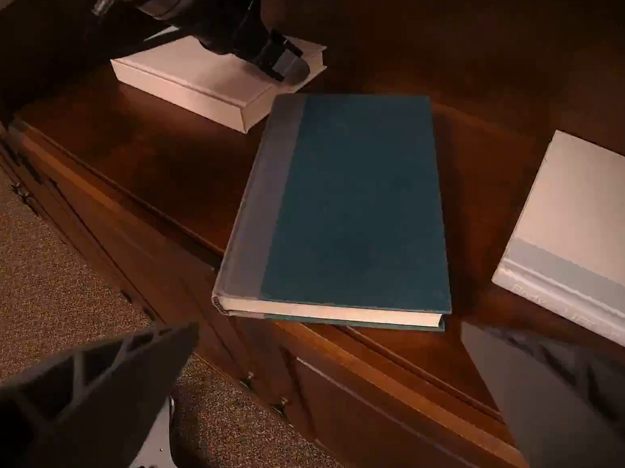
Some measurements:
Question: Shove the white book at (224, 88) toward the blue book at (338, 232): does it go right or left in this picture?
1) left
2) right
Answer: 2)

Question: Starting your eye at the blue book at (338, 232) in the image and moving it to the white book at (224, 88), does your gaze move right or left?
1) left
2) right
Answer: 1)

